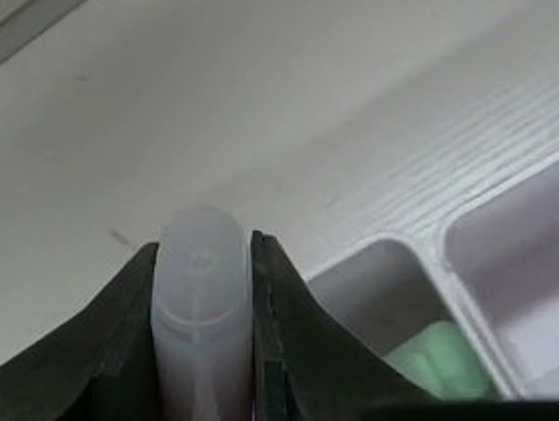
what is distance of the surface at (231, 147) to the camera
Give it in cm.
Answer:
35.3
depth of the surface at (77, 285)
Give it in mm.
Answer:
363
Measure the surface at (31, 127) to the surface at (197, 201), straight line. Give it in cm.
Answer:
9.9
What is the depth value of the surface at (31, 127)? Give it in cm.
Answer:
38.5
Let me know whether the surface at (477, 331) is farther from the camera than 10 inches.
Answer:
no
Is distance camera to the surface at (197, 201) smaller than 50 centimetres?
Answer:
yes
